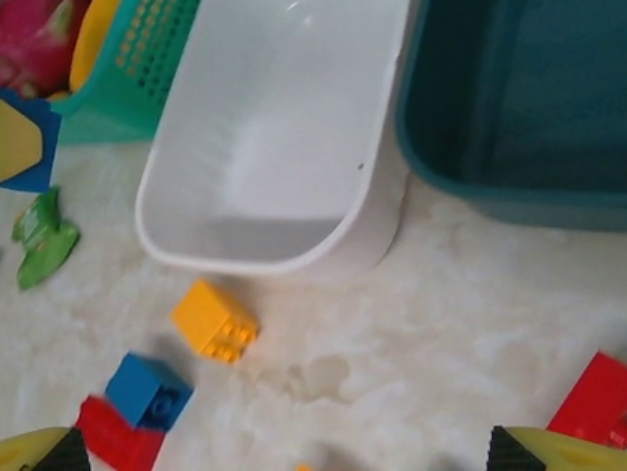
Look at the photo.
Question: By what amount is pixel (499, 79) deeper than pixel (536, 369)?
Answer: 62 millimeters.

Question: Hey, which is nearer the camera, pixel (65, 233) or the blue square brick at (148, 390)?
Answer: The blue square brick at (148, 390).

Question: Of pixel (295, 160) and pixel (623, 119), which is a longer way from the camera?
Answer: Pixel (295, 160).

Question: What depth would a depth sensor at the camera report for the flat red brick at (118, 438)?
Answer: 366 millimeters.

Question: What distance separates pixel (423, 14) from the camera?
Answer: 300 millimeters.

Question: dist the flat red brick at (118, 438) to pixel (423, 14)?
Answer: 306 millimeters.

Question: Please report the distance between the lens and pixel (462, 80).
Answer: 331 millimeters.

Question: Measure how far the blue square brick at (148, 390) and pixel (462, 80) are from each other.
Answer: 257 millimeters.

